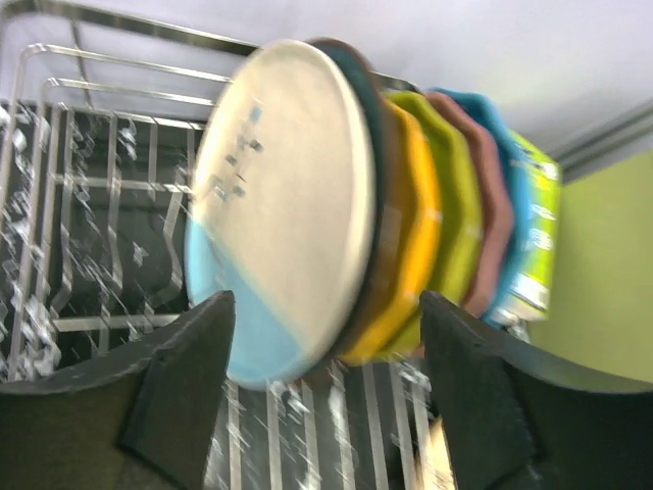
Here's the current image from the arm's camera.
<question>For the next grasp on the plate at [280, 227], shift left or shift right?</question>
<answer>Left</answer>
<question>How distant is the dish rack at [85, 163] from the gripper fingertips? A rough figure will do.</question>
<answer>28 centimetres</answer>
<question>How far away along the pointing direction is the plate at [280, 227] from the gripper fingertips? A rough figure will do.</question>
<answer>7 centimetres</answer>
